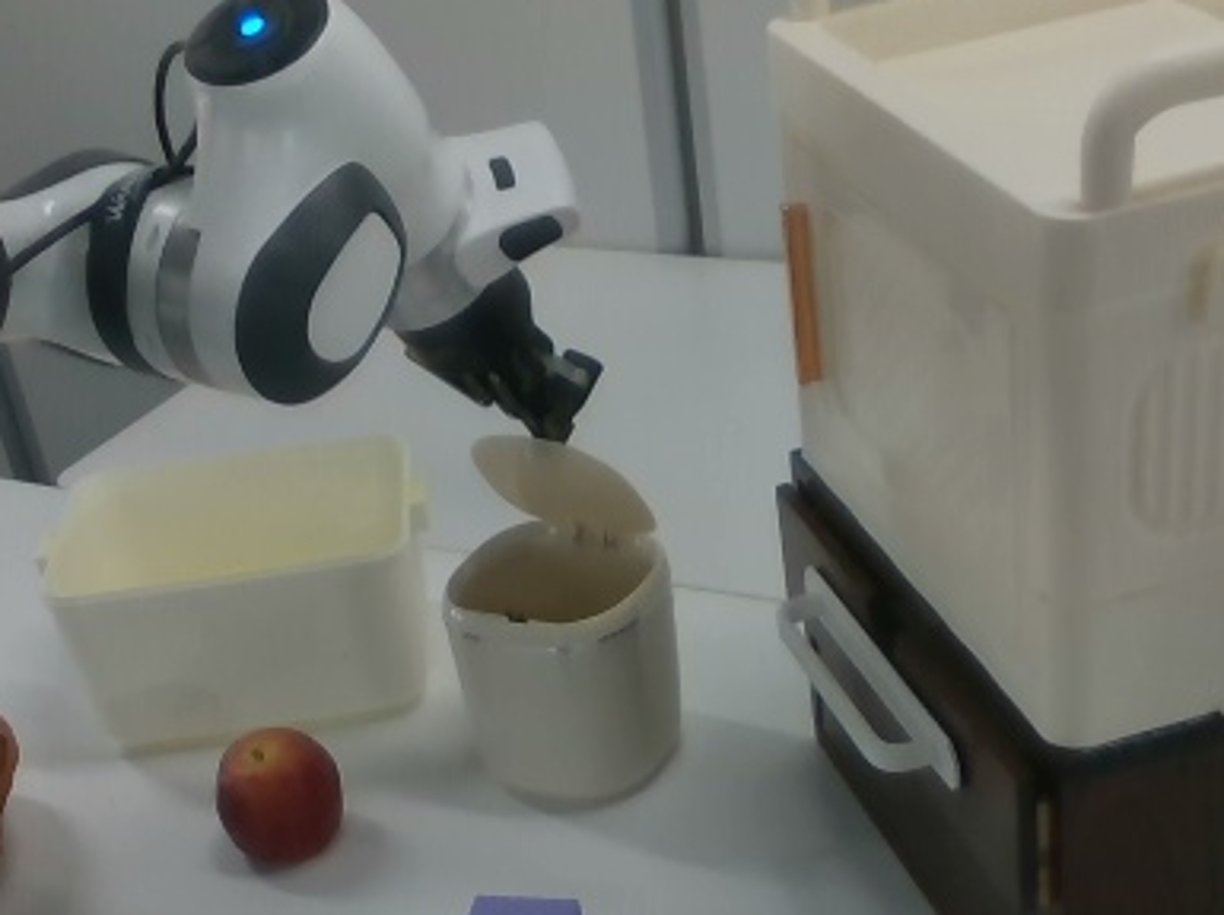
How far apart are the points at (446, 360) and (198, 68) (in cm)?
21.8
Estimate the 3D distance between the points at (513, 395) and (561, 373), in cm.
4.0
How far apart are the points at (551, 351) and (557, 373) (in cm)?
1.3
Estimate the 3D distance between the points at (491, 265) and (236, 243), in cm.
16.1
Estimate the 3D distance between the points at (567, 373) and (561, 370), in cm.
0.4
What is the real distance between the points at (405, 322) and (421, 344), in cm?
3.5
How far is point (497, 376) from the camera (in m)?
1.06
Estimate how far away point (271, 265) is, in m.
0.85
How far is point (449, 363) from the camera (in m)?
1.03
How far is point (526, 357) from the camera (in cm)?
104.3
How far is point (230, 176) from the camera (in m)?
0.85
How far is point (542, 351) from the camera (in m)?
1.05
